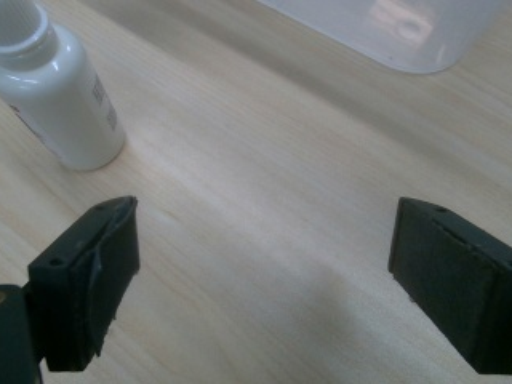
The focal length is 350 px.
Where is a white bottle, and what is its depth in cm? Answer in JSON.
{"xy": [52, 92], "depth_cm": 10.5}
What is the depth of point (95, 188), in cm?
14.5
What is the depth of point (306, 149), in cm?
15.1
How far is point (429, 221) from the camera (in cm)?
8.1
